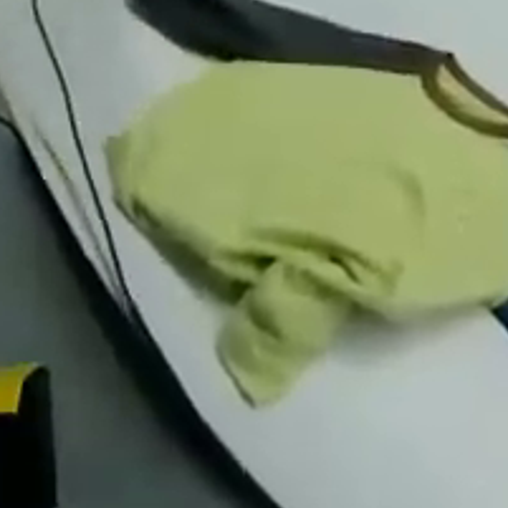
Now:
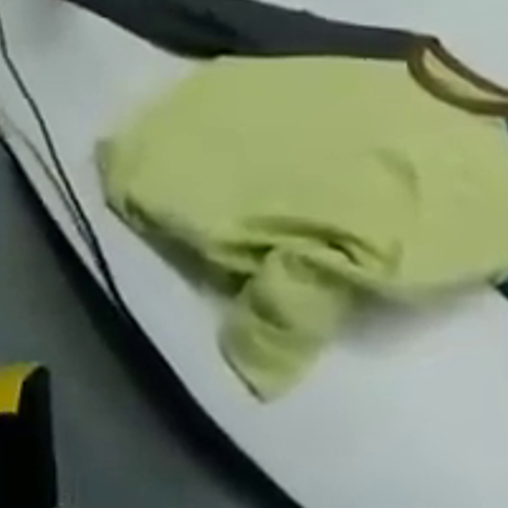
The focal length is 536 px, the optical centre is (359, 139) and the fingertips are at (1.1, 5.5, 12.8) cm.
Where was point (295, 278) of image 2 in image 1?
[295, 290]
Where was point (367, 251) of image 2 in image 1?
[367, 268]
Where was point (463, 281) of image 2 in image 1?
[459, 304]
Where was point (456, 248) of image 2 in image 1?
[455, 270]
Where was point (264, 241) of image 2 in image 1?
[267, 252]
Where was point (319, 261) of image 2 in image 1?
[320, 276]
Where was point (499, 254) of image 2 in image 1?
[497, 278]
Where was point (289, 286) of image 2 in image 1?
[288, 298]
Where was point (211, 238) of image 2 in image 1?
[215, 246]
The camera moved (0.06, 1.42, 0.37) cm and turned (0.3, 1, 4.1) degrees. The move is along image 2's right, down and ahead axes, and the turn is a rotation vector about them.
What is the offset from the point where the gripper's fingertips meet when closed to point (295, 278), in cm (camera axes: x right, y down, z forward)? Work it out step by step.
Same point in image 1: (295, 290)
Lens distortion: too large to triangulate
Depth ≈ 30.6 cm
Right of the camera ≈ -3.7 cm
Down from the camera ≈ 8.1 cm
From the fingertips = (right, down, depth) - fingertips = (-3.7, 8.1, 30.6) - (1.1, 5.5, 12.8) = (-4.8, 2.6, 17.8) cm
Between the fingers? no
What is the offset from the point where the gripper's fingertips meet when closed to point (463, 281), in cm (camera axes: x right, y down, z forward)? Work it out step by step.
Same point in image 1: (459, 304)
Lens distortion: too large to triangulate
Depth ≈ 33.6 cm
Right of the camera ≈ 6.8 cm
Down from the camera ≈ 9.3 cm
From the fingertips = (right, down, depth) - fingertips = (6.8, 9.3, 33.6) - (1.1, 5.5, 12.8) = (5.7, 3.8, 20.8) cm
Between the fingers? no
